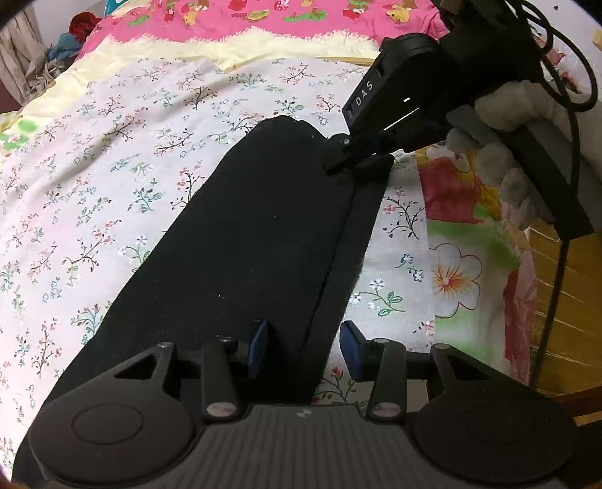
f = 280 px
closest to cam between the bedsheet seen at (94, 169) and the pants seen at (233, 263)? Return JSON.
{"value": "pants"}
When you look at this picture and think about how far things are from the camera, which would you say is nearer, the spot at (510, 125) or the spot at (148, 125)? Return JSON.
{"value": "spot at (510, 125)"}
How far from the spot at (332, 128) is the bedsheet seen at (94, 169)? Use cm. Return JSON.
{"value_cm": 30.1}
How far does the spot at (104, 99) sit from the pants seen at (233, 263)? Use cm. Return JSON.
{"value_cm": 43.3}
